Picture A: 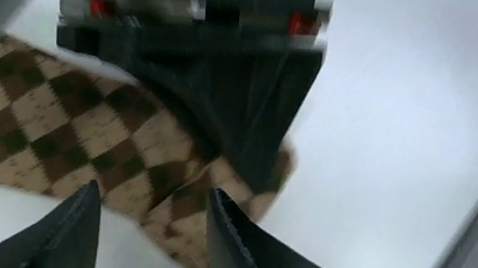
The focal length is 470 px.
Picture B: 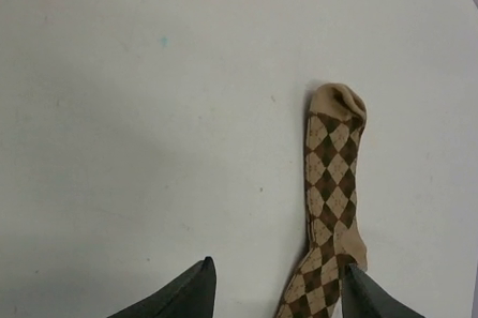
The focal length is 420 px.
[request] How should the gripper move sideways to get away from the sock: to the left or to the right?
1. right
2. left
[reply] 2
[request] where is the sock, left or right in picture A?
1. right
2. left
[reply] 2
